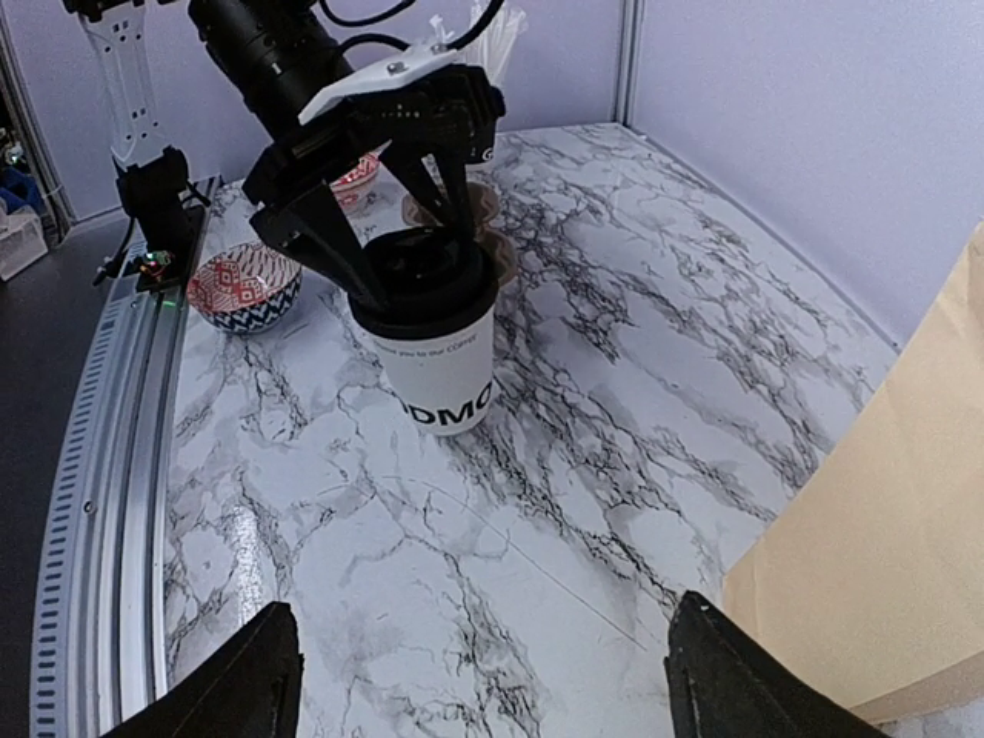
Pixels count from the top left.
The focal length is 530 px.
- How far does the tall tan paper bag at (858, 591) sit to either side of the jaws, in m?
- Right by 0.143 metres.
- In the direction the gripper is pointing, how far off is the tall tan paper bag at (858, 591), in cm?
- ~3.8 centimetres.
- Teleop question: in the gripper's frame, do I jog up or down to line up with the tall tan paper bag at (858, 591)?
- Down.
